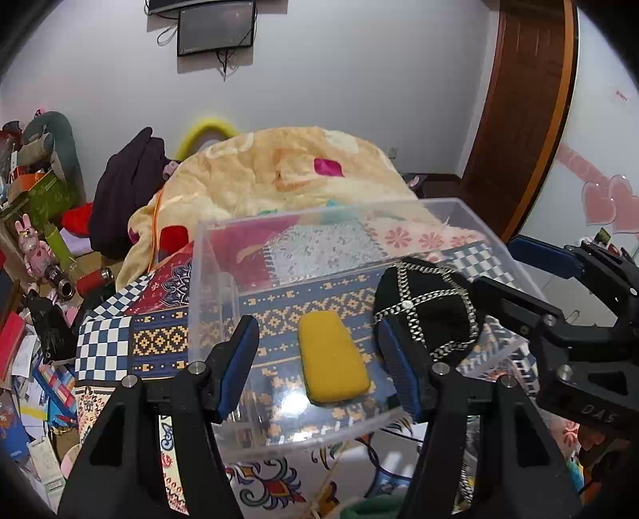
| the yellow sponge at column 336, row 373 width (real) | 37 mm. |
